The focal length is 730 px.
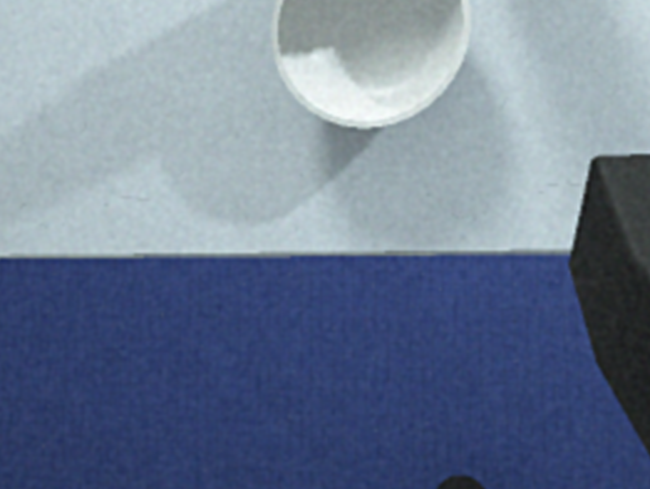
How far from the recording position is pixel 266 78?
1.165ft

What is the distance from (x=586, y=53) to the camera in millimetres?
305

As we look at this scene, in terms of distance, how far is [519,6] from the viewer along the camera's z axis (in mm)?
313

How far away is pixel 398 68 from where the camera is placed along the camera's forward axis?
32.9cm

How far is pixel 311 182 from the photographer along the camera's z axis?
1.148 feet

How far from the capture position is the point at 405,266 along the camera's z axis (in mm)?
1192

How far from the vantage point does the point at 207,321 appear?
4.296 feet
